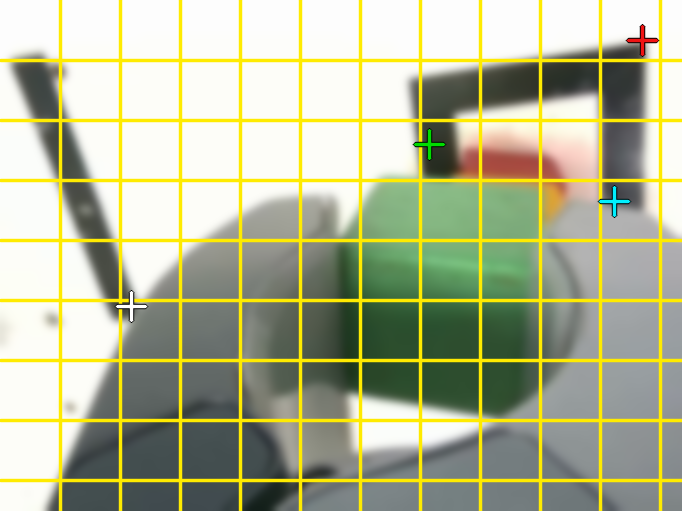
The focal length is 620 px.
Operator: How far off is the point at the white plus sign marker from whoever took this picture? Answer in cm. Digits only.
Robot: 35.7
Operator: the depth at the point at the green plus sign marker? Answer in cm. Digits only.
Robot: 28.6
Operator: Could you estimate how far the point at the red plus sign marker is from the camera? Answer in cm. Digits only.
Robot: 25.3
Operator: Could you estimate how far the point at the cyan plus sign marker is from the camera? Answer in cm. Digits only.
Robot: 28.3
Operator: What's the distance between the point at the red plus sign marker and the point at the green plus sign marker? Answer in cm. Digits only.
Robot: 9.6
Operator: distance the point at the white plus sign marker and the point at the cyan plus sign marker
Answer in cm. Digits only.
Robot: 26.2
